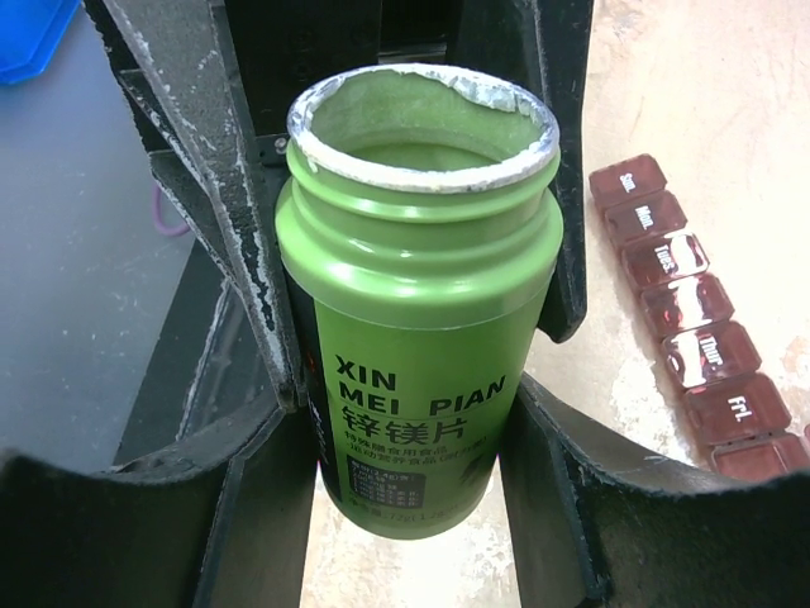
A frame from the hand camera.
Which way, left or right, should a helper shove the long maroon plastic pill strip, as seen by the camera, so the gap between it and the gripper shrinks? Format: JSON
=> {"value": "left"}
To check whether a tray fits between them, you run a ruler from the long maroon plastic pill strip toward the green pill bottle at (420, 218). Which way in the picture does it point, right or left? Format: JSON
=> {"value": "left"}
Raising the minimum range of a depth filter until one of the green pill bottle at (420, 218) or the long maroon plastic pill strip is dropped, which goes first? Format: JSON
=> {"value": "the green pill bottle"}
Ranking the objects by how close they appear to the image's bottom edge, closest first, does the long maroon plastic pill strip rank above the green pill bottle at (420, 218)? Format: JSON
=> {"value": "yes"}
